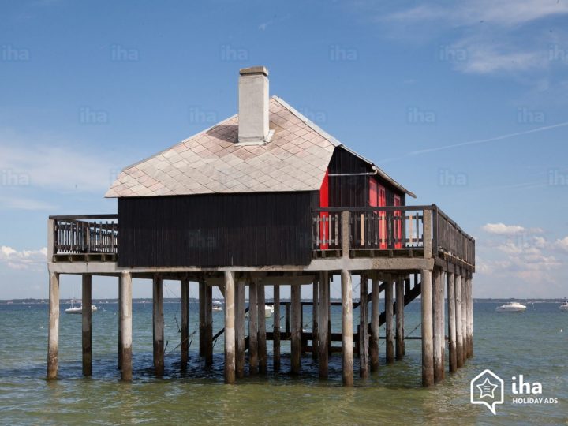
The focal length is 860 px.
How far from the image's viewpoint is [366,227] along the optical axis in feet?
84.0

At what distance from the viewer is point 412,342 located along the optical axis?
58.7 metres

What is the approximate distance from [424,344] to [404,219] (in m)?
3.59

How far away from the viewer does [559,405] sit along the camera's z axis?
2511 cm

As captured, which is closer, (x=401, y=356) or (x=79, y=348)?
(x=401, y=356)

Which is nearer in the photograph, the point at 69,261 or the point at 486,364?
the point at 69,261

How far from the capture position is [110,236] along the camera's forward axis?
93.3 feet

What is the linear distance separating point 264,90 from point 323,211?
5.40 meters

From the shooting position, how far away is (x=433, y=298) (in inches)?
1075

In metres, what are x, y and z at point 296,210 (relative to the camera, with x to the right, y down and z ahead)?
(0.36, -0.08, 25.58)

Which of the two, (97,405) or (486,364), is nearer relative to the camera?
(97,405)

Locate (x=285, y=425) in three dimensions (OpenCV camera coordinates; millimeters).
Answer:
(29, 5262, 21391)

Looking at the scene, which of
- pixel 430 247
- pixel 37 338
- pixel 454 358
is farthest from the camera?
pixel 37 338

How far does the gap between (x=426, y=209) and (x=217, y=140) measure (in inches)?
329

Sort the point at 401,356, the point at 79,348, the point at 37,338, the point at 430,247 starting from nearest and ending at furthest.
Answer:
the point at 430,247 < the point at 401,356 < the point at 79,348 < the point at 37,338

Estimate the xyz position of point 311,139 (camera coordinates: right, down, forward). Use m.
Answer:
(0.89, -2.42, 28.33)

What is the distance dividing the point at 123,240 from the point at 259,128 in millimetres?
5836

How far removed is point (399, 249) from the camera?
80.3ft

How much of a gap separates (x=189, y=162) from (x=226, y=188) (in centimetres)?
256

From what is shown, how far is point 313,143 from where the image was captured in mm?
28047

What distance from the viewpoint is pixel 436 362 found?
83.7ft

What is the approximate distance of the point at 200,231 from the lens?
26312 millimetres

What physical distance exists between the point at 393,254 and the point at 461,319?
9.53m
